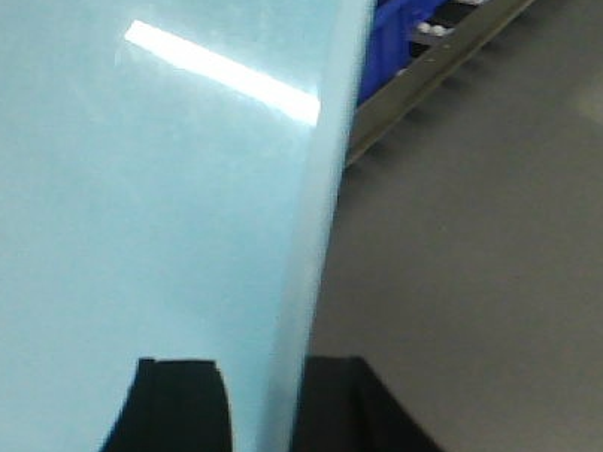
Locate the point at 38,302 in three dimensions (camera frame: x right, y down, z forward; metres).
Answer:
(-0.064, 0.019, 0.176)

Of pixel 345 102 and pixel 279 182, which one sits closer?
pixel 345 102

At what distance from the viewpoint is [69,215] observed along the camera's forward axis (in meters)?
0.180

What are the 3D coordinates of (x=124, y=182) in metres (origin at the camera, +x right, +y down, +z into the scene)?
(-0.044, -0.011, 0.180)

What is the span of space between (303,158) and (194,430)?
9.8 centimetres

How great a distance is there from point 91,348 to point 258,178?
0.057 metres

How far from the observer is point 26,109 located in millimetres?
189

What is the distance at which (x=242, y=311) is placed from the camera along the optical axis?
170mm

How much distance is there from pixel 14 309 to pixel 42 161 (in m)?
0.038

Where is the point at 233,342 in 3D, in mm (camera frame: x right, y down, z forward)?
(-16, 27, 168)

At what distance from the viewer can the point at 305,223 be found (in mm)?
127

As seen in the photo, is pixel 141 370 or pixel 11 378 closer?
pixel 141 370

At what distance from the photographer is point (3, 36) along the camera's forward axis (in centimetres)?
19.9

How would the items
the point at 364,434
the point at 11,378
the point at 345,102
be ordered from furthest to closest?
the point at 11,378, the point at 345,102, the point at 364,434

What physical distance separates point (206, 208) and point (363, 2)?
0.068m

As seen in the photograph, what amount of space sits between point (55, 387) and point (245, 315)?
48mm

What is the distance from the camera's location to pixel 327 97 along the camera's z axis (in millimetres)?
128

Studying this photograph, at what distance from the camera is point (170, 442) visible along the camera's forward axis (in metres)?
0.089

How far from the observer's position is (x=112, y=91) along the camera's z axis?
0.189 meters

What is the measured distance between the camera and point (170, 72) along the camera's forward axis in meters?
0.187

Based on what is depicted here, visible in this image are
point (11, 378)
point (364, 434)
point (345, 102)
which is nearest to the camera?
point (364, 434)

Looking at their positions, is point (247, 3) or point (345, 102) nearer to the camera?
point (345, 102)

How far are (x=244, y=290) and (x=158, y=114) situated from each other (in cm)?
5.1
